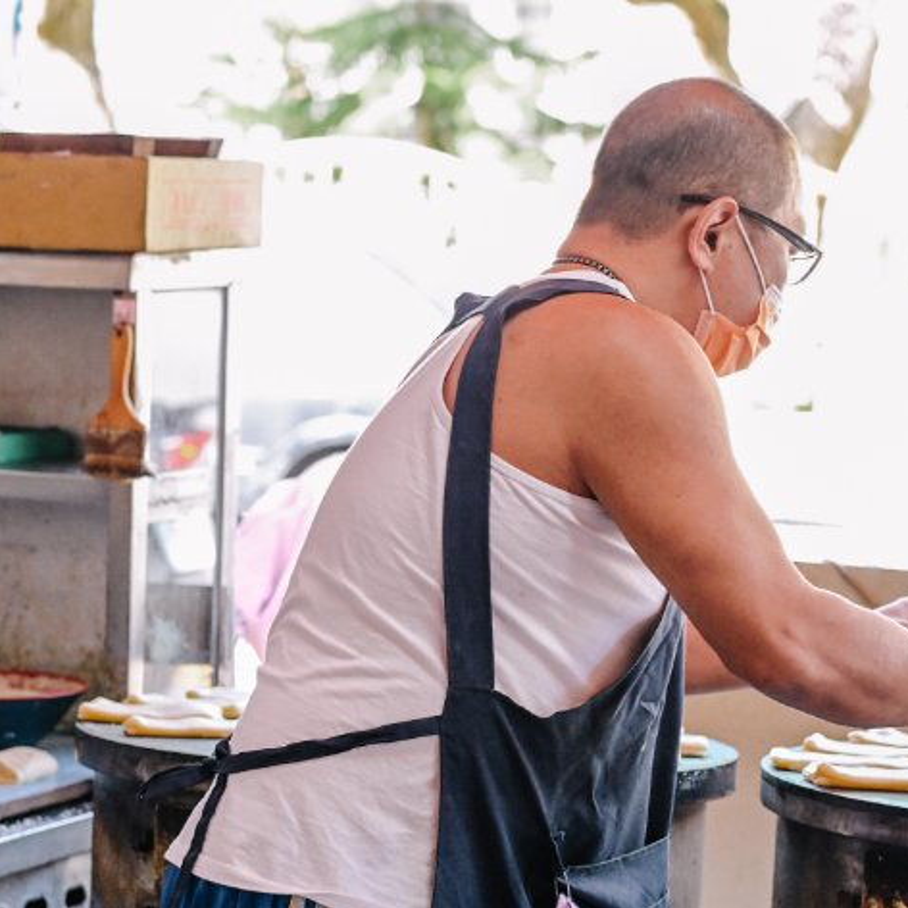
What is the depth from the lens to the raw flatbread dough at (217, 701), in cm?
364.9
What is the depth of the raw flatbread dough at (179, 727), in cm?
330.3
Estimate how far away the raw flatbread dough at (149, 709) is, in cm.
339.3
